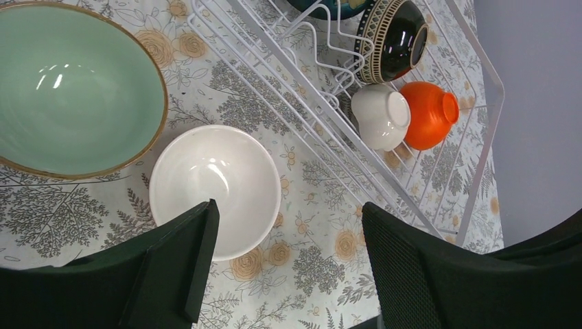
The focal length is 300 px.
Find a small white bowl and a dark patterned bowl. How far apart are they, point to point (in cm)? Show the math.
Small white bowl: pixel (215, 164), depth ≈ 29.5 cm
Dark patterned bowl: pixel (392, 24), depth ≈ 33.3 cm
Offset in the image plane ≈ 25.0 cm
Depth offset = 33.3 − 29.5 = 3.8 cm
Straight-line distance = √(offset in the image plane² + depth offset²) = √(25.0² + 3.8²) = 25.3 cm
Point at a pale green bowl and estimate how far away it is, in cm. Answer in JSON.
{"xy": [84, 95], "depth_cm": 25.0}
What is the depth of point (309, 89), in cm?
24.8
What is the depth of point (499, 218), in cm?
67.2
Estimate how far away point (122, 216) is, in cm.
25.9
